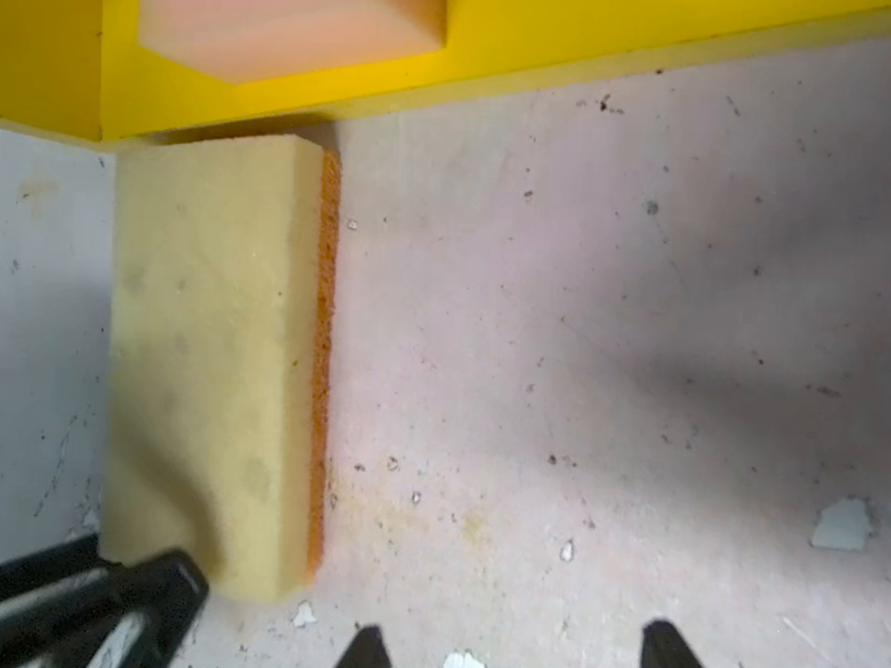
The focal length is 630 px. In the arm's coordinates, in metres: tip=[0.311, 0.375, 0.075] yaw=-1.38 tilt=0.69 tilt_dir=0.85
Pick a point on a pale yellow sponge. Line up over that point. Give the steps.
Pale yellow sponge: pixel (222, 208)
Spot straight below the gripper: (610, 542)
Error right in the image ≈ -0.097 m
Error up in the image ≈ 0.078 m
Image right, in the arm's axes = (cos(yaw), sin(yaw)) = (cos(-1.38), sin(-1.38)) = (0.190, -0.982)
Image up, in the arm's axes = (-sin(yaw), cos(yaw)) = (0.982, 0.190)
Move = error right · image right + error up · image up = -0.097 · (0.190, -0.982) + 0.078 · (0.982, 0.190) = (0.058, 0.110) m
Goal = tip + move = (0.311, 0.375) + (0.058, 0.110) = (0.369, 0.485) m
Length of the move = √(0.058² + 0.110²) = 0.124 m
Lined up to begin with (within 0.02 m)? 0.124 ≥ 0.02, so no
